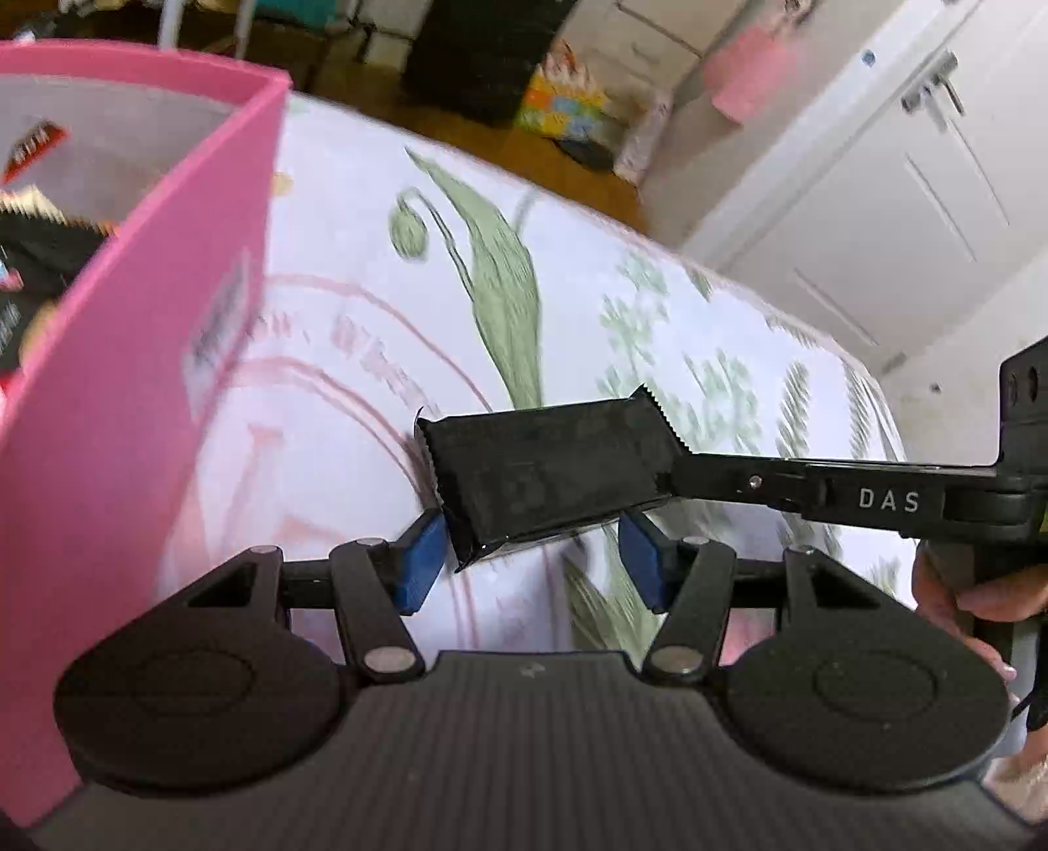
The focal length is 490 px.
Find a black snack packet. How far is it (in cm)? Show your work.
Position in the image: (518, 476)
Edges: (541, 408), (579, 526)
Span in pixels = sqrt((579 - 541)^2 + (526 - 408)^2) = 124 px
Actual span: about 4.5 cm
Distance = focal length * actual span / span in pixels = 490 * 4.5 / 124 = 17.8 cm
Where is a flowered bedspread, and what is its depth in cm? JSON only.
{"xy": [434, 285], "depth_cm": 23.2}
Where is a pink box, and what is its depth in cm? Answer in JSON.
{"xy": [187, 252], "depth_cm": 8.7}
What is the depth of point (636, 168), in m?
1.50
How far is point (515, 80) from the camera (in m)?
1.18
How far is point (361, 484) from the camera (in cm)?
16.6
